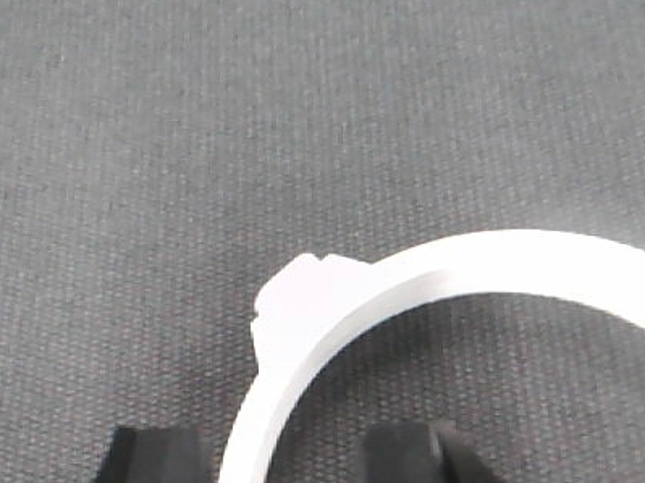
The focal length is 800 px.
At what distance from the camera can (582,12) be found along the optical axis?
0.21 m

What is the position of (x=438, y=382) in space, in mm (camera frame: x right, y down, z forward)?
(26, 31, 177)

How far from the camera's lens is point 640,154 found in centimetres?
19.7

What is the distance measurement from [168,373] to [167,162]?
2.18 inches

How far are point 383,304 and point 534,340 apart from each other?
0.117 feet

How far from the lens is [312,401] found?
17.6cm

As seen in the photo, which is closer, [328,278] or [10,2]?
[328,278]

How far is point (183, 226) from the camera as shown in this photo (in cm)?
19.5

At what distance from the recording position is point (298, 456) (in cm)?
17.2

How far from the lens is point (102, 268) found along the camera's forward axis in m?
0.19

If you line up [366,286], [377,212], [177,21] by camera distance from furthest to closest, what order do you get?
[177,21], [377,212], [366,286]

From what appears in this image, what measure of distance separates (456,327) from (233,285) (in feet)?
0.17

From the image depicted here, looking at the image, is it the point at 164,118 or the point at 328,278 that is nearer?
the point at 328,278

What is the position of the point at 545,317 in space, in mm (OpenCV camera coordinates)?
(50, 17, 182)

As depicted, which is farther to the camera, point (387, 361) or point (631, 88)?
point (631, 88)

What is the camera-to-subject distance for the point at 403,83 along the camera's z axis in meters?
0.21

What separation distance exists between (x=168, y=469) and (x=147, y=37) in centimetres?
15.1

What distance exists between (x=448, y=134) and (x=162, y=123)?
0.07 metres

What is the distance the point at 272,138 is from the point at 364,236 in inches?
1.42

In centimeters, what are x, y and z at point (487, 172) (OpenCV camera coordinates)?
(4.0, -1.7, 19.7)

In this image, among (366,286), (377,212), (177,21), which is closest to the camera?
(366,286)

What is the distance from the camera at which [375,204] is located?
0.20 m

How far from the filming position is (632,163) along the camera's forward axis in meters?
0.20
